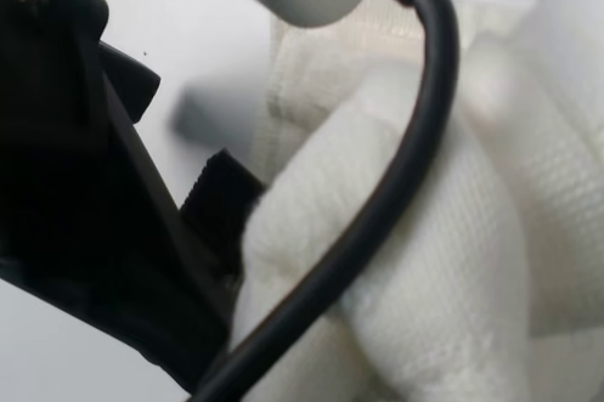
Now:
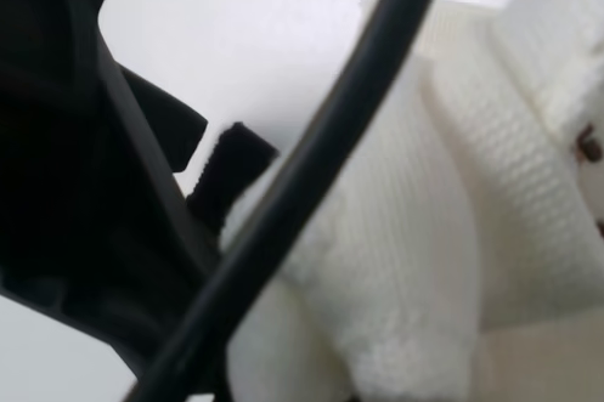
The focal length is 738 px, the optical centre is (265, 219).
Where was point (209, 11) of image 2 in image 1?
out of view
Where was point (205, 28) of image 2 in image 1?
out of view
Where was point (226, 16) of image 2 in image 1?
out of view
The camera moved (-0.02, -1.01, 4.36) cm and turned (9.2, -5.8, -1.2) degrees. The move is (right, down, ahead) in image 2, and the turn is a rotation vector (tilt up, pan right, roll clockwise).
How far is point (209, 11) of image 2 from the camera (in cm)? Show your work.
In image 1: out of view, so can't triangulate
Depth by eye: about 25.4 cm
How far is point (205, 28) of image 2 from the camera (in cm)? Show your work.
In image 1: out of view, so can't triangulate
Depth by eye: about 25.4 cm
